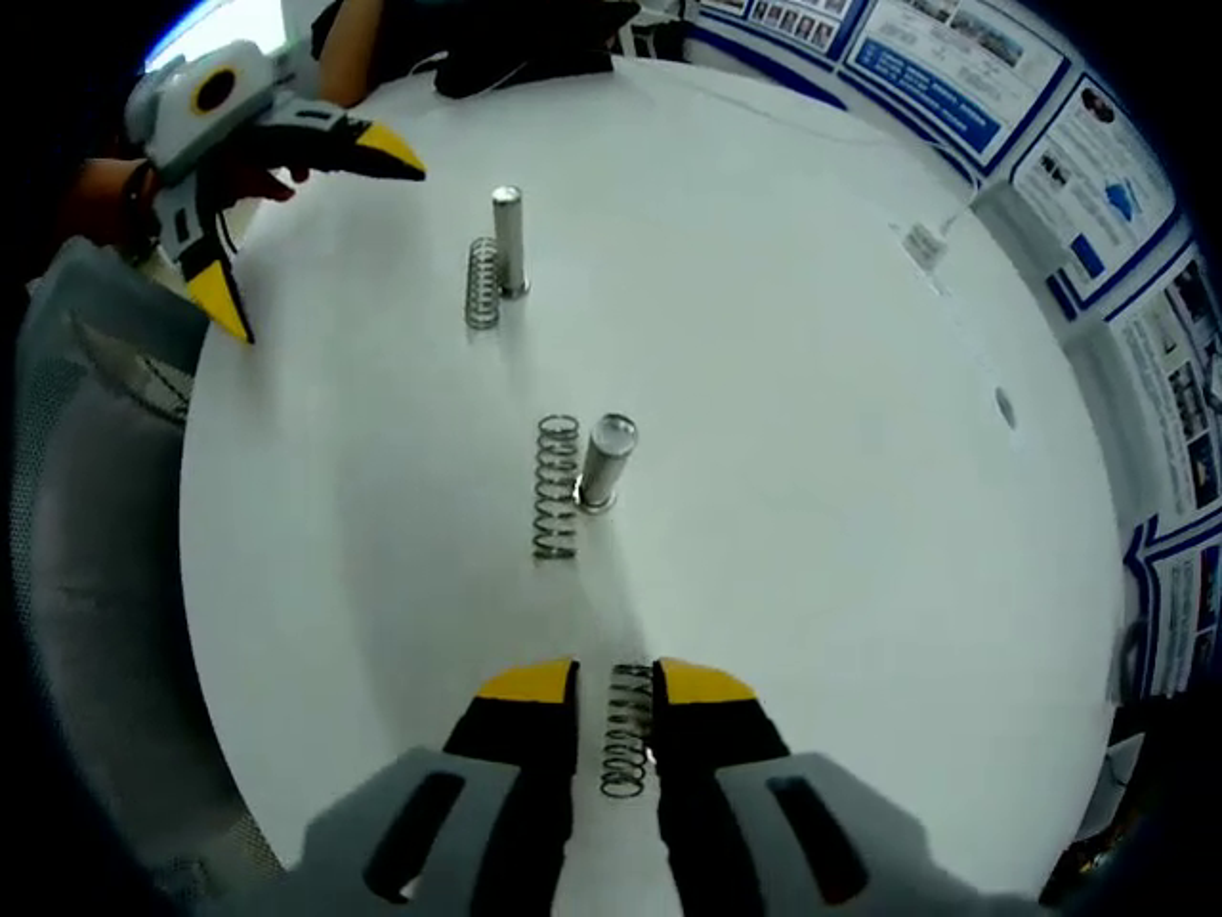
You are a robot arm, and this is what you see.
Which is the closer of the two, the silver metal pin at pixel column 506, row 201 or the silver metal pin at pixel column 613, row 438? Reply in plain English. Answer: The silver metal pin at pixel column 613, row 438, it seems.
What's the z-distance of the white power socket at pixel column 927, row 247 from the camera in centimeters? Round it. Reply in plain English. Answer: Roughly 24cm.
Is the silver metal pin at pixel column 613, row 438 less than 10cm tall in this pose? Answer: yes
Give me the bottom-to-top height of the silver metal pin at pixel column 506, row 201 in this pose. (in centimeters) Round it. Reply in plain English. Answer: It's 6cm tall.
